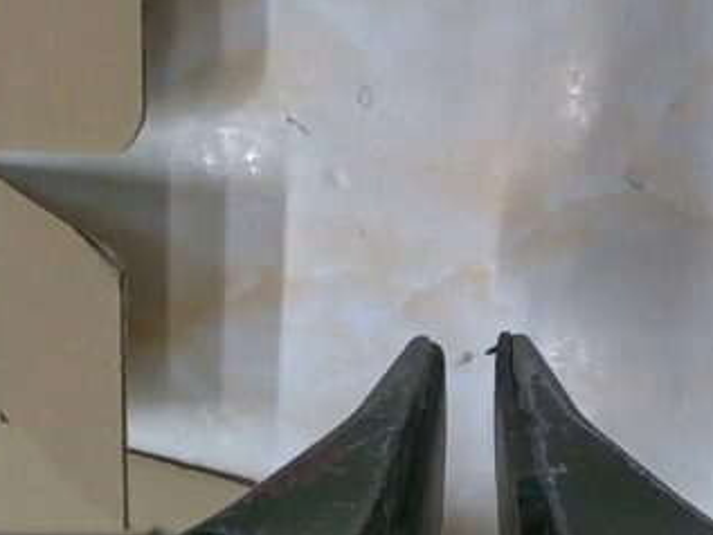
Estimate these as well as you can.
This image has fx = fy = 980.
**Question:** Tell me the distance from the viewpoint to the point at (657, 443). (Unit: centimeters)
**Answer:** Approximately 17.1 centimeters

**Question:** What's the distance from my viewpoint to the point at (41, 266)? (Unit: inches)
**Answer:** Approximately 8.0 inches

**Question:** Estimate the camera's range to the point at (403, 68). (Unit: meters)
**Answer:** Approximately 0.166 meters

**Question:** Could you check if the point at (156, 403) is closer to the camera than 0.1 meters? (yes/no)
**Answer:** No

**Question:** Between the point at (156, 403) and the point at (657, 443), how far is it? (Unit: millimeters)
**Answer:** Approximately 103 millimeters

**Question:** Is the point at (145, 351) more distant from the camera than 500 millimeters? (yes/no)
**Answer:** No

